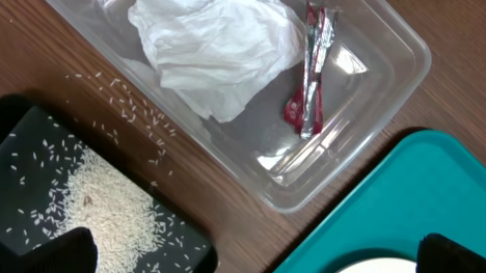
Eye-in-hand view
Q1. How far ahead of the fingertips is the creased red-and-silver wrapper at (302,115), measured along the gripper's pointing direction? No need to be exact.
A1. 236mm.

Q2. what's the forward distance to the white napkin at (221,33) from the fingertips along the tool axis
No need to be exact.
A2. 264mm.

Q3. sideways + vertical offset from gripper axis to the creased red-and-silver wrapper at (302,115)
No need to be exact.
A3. Right: 42mm, then down: 64mm.

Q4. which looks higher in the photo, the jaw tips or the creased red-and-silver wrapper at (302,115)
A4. The creased red-and-silver wrapper at (302,115).

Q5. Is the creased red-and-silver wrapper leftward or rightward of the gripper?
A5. Right.

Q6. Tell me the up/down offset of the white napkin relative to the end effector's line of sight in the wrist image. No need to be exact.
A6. Up: 10mm.

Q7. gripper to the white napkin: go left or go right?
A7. Left.

